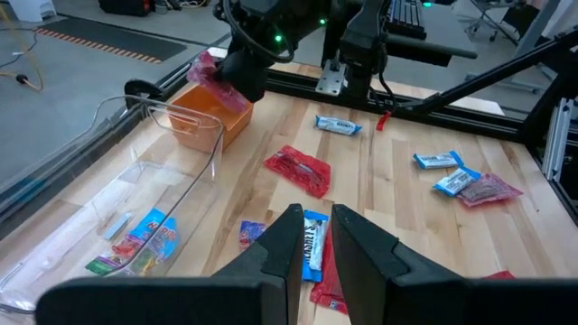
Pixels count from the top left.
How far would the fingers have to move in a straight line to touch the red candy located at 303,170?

Around 358 mm

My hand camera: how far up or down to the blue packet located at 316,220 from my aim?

Down 142 mm

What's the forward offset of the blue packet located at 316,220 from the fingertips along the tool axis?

Around 236 mm

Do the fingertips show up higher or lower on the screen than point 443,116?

Lower

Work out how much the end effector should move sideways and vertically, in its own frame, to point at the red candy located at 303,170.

Right 8 mm, down 111 mm

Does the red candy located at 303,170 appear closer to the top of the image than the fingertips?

Yes

